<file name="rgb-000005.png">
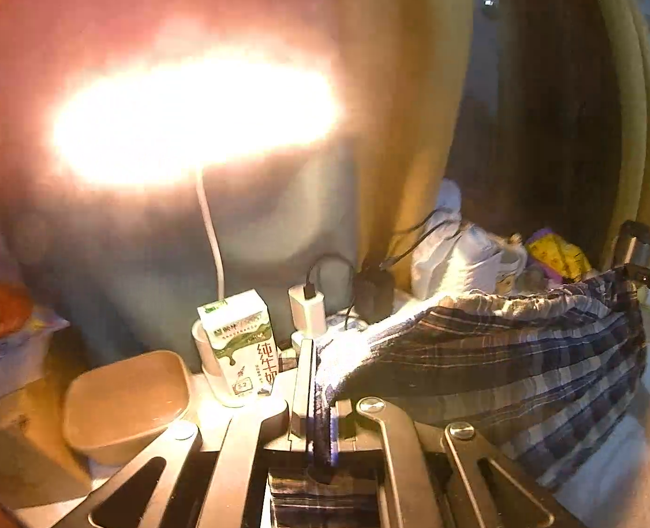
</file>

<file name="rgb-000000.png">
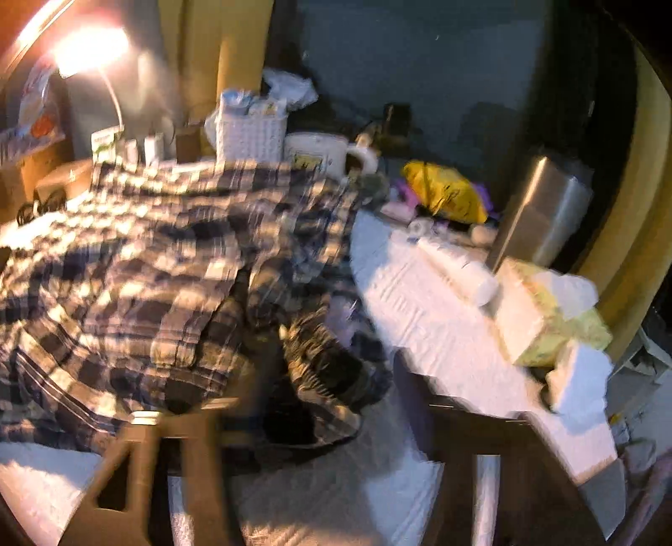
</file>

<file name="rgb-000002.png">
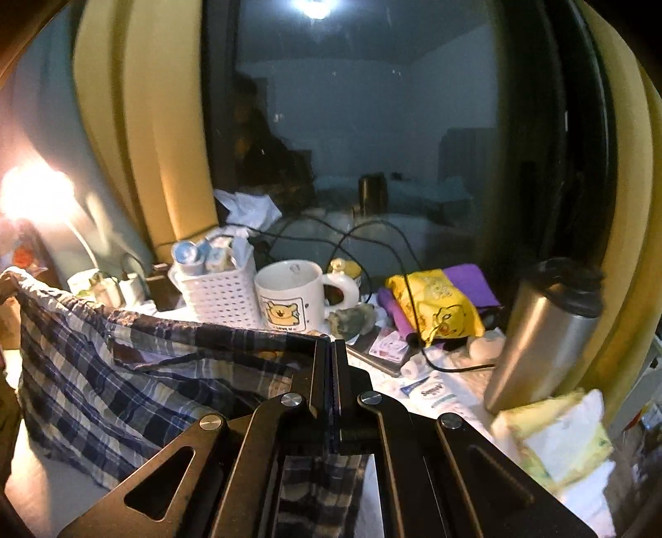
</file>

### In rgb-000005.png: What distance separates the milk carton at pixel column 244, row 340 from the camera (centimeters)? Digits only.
26.2

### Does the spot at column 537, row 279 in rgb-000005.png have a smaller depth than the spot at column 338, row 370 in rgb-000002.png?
No.

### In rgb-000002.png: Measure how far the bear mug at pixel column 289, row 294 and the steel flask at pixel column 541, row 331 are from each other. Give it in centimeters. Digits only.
27.7

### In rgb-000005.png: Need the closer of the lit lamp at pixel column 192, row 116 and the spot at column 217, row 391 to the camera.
lit lamp at pixel column 192, row 116

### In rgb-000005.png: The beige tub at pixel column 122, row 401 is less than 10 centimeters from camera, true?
No.

